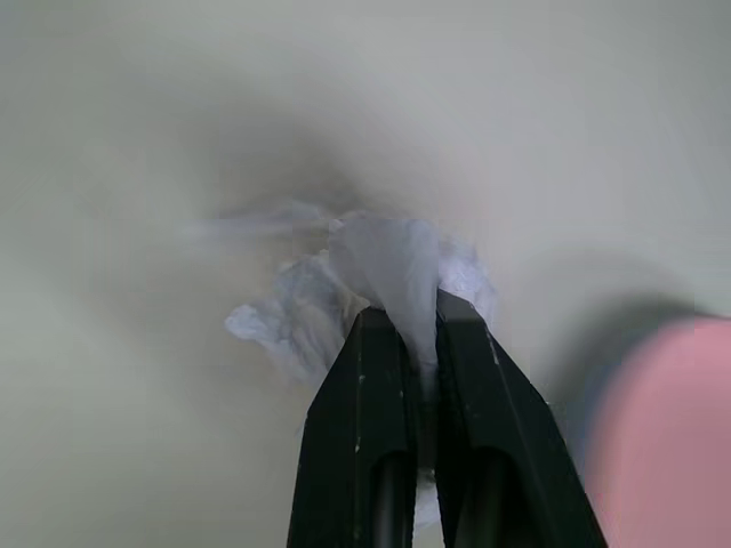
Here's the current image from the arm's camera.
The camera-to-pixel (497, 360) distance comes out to 6.7 cm.
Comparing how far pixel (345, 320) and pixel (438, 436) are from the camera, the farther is pixel (345, 320).
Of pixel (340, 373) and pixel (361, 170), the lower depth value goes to pixel (340, 373).
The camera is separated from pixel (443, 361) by 6.9 cm.
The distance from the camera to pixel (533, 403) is 6.3 cm.
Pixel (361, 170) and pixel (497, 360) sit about 12.3 cm from each other.
